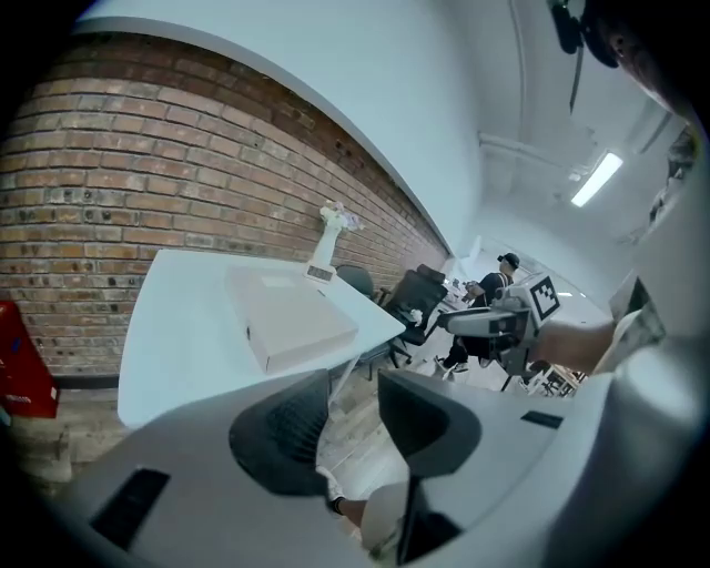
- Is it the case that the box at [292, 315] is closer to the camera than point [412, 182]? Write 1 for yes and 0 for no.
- 1
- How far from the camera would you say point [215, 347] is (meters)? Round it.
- Roughly 0.25 meters.
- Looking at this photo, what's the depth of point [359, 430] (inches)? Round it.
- Close to 34 inches.
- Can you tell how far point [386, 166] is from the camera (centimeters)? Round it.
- That's 86 centimeters.
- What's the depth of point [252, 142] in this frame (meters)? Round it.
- It's 0.45 meters away.
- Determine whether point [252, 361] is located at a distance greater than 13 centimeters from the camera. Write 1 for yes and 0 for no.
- 1
